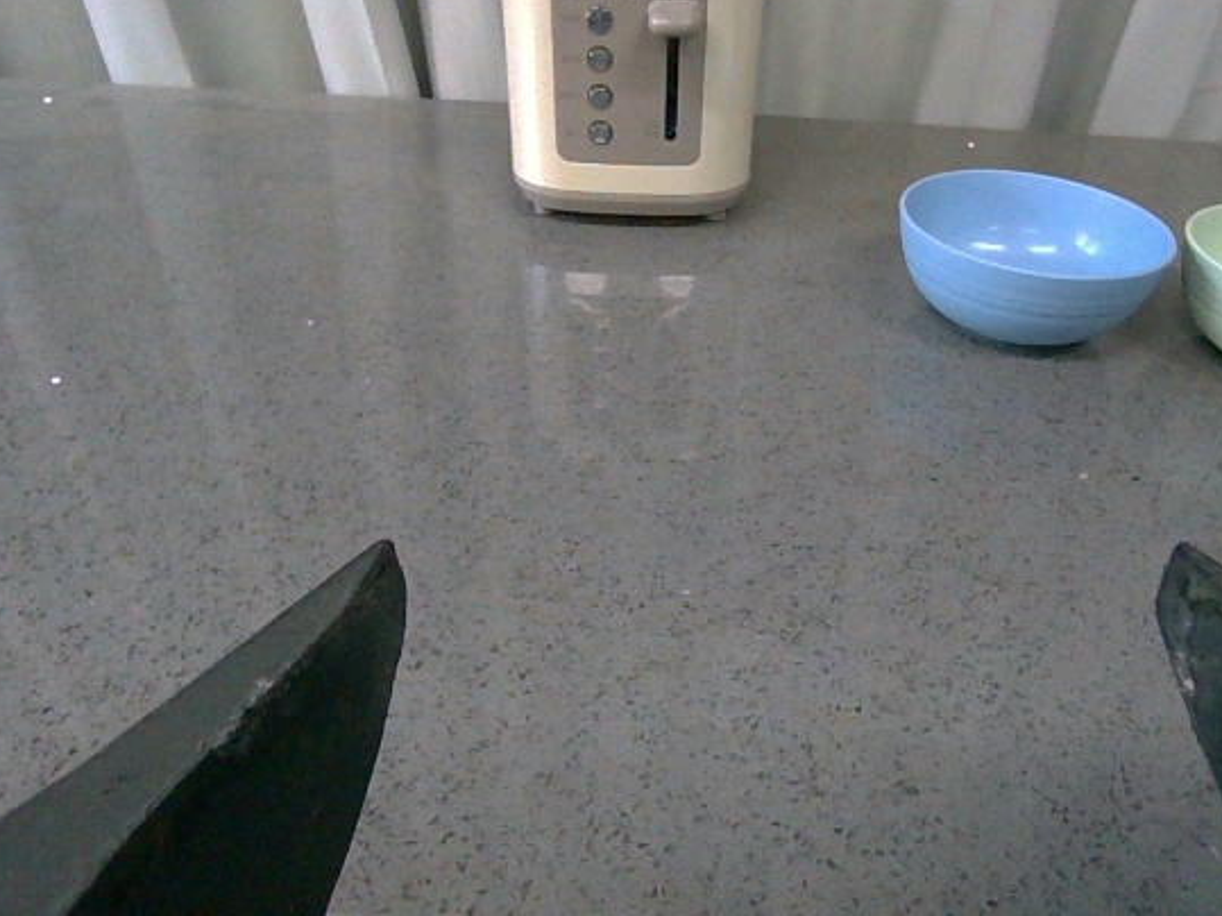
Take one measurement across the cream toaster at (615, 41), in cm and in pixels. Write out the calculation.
Physical size ≈ 14.2 cm
Edge pixels: (506, 41), (758, 41)
Apparent size = 758 - 506 = 252 px
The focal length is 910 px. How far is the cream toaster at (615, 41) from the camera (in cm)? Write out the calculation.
Depth = focal length · physical size / apparent size = 910 · 14.2 / 252 = 51.3 cm
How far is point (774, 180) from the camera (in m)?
0.650
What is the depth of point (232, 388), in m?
0.400
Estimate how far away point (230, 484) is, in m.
0.346
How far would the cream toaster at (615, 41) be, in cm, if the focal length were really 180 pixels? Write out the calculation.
Depth = focal length · physical size / apparent size = 180 · 14.2 / 252 = 10.1 cm
